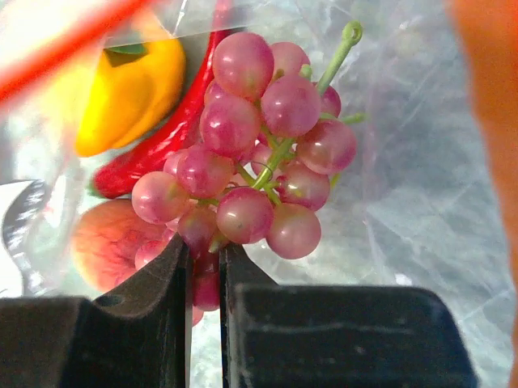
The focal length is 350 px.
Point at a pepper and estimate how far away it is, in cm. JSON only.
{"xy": [136, 88], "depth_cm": 18.3}
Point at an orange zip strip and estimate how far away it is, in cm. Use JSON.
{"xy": [507, 28], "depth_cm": 11.3}
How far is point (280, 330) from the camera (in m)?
0.032
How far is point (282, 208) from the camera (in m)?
0.126
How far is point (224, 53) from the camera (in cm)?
11.9
